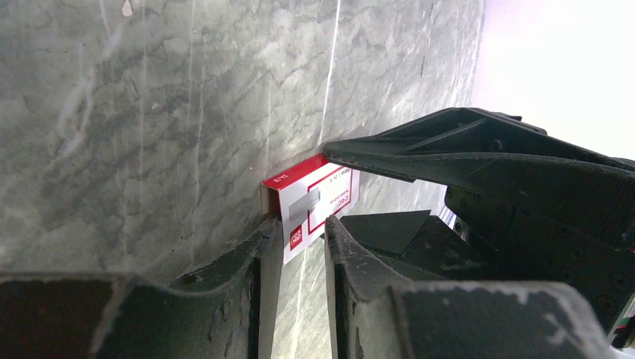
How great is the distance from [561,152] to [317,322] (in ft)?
0.568

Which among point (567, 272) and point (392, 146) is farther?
point (392, 146)

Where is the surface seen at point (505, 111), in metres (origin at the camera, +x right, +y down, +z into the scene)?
(0.326, -0.122, 0.553)

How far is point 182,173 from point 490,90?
0.582m

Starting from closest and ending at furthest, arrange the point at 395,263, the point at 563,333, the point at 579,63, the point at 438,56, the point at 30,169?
the point at 563,333, the point at 30,169, the point at 395,263, the point at 438,56, the point at 579,63

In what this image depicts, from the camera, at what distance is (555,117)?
517 mm

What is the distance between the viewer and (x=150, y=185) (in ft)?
0.315

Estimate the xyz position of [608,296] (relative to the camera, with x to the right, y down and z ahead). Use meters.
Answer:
(0.100, 0.039, 0.110)

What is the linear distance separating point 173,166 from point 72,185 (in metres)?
0.027

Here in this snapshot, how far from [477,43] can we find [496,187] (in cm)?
42.5

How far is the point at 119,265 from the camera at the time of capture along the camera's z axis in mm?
94

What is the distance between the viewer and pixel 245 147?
0.125m

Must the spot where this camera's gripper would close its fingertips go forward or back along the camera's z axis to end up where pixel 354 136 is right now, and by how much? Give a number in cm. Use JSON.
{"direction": "forward", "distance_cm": 5.1}

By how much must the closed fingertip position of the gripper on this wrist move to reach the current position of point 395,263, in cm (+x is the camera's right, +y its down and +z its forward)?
(4.4, 2.2, 0.6)

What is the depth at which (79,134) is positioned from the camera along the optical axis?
77 millimetres

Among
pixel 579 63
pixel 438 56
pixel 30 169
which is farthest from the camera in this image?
pixel 579 63

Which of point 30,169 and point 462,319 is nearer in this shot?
point 462,319

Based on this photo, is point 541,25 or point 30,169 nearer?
point 30,169

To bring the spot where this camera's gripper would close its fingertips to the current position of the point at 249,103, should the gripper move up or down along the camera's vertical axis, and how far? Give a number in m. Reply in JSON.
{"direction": "up", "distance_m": 0.047}

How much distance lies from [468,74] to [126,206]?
481mm

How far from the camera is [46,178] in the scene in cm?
7.4

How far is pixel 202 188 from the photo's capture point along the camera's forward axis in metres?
0.112

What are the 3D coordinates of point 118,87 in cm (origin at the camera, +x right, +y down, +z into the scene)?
(-5.1, -2.4, 8.2)

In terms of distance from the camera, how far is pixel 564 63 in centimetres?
47.8

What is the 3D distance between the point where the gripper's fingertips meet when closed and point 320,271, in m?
0.069

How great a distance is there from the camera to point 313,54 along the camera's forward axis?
14.7 cm

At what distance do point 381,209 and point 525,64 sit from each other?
41.5 centimetres
